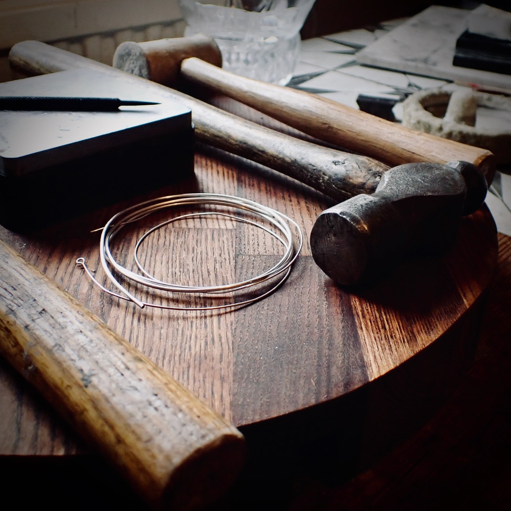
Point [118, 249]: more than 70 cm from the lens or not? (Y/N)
N
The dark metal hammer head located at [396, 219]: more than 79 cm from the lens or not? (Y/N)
N
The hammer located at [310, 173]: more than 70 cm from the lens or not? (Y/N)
N
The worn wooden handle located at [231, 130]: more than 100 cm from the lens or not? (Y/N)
N
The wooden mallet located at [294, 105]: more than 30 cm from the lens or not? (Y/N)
Y
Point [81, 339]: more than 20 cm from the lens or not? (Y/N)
Y
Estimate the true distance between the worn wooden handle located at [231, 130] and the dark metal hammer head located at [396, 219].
14 cm
